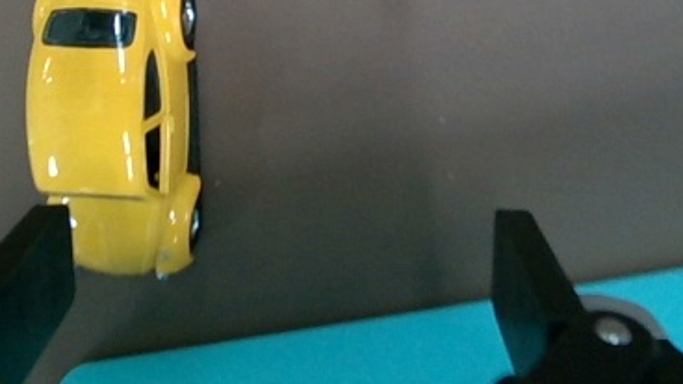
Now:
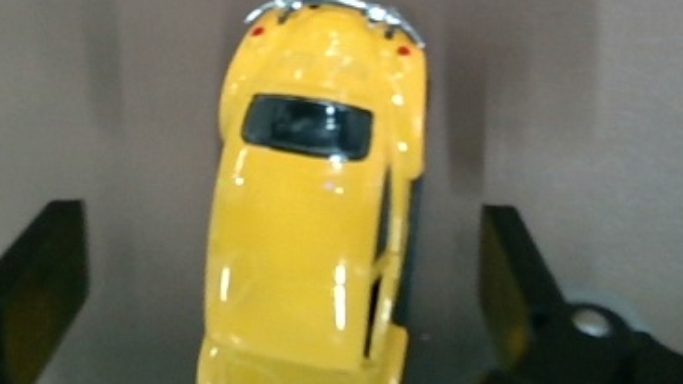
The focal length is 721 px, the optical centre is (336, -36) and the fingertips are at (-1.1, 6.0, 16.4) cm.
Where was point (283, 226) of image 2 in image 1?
[76, 98]
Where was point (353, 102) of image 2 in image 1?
[122, 9]
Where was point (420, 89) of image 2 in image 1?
out of view
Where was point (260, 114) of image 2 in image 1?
[56, 23]
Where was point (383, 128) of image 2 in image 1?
[144, 24]
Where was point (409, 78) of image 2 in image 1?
out of view
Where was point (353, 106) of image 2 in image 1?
[122, 11]
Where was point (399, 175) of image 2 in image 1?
[164, 57]
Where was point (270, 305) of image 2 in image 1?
[73, 154]
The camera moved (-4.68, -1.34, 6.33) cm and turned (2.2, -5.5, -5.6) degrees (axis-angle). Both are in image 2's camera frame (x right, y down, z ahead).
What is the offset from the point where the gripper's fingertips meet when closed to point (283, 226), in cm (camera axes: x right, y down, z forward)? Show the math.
Match in image 1: (76, 98)
Lens distortion: small
Without the rotation = (76, 98) rotated by (-2.2, 5.5, 5.6) degrees = (137, 100)
Shift in x = 137 - 283 = -146 px
Pixels from centre = 137 - 336 = -199 px
Depth = (focal length * move right - pixels from centre * move ahead) / shift = (721 * (-4.68) - (-199) * 6.33) / (-146) = (-3374.28 - (-1259.67)) / (-146) = -2114.61 / (-146) = 14.5 cm
Right of the camera = (x - centre x) * depth / focal length = (283 - 336) * 14.5 / 721 = -1.1 cm
Down from the camera = (y - centre y) * depth / focal length = (226 - (-36)) * 14.5 / 721 = 5.3 cm
From the fingertips = (right, down, depth) - fingertips = (-1.1, 5.3, 14.5) - (-1.1, 6.0, 16.4) = (0.0, -0.7, -1.9) cm
Between the fingers? yes
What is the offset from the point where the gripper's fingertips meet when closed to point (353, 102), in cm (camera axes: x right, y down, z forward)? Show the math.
Match in image 1: (122, 9)
Lens distortion: small
Without the rotation = (122, 9) rotated by (-2.2, 5.5, 5.6) degrees = (190, 18)
Shift in x = 190 - 353 = -163 px
Pixels from centre = 190 - 336 = -146 px
Depth = (focal length * move right - pixels from centre * move ahead) / shift = (721 * (-4.68) - (-146) * 6.33) / (-163) = (-3374.28 - (-924.18)) / (-163) = -2450.1 / (-163) = 15.0 cm
Right of the camera = (x - centre x) * depth / focal length = (353 - 336) * 15.0 / 721 = 0.4 cm
Down from the camera = (y - centre y) * depth / focal length = (102 - (-36)) * 15.0 / 721 = 2.9 cm
From the fingertips = (right, down, depth) - fingertips = (0.4, 2.9, 15.0) - (-1.1, 6.0, 16.4) = (1.5, -3.1, -1.4) cm
Between the fingers? no
